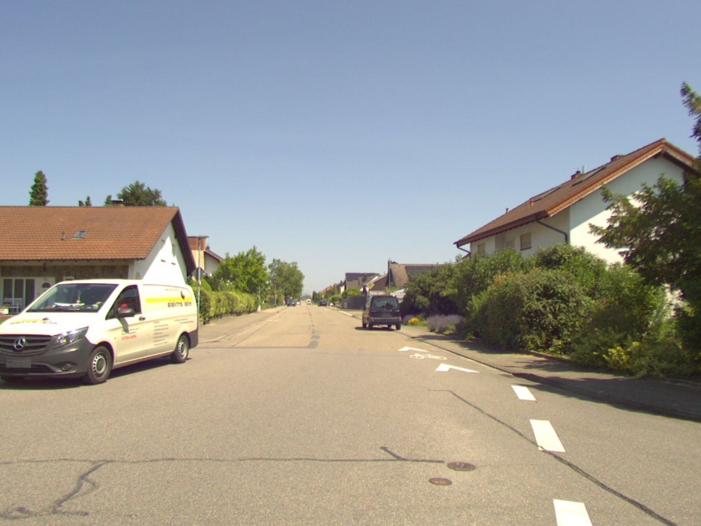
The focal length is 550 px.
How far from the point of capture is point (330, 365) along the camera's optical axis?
1241 centimetres

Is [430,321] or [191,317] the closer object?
[191,317]

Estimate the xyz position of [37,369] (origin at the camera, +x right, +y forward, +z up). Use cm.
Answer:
(-524, 872, -174)

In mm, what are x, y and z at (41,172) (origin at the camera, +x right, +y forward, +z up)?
(-32817, 55676, 9356)

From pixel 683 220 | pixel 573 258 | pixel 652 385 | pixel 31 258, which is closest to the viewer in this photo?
pixel 652 385

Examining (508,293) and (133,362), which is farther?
(508,293)

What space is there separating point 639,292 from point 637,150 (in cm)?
1482

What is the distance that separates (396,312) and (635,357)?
56.3 ft

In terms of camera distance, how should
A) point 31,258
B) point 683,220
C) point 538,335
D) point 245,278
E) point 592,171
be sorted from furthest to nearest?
point 245,278 → point 592,171 → point 31,258 → point 538,335 → point 683,220

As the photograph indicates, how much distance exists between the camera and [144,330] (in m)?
10.4

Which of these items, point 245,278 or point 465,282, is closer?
point 465,282

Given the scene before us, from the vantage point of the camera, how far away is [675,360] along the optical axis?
36.0 feet

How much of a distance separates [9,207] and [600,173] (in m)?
36.4

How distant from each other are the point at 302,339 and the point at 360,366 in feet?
31.2

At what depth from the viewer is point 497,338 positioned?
18.2 meters

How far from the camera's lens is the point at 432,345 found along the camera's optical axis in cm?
1979

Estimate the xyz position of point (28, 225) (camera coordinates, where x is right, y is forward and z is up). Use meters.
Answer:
(-20.46, 33.15, 2.30)

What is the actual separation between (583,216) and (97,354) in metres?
22.5

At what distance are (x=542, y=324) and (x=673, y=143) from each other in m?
14.5

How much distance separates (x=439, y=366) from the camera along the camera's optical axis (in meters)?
12.9

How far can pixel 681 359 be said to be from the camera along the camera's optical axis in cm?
1117

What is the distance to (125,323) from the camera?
976 centimetres

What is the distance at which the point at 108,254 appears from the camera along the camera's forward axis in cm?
2949
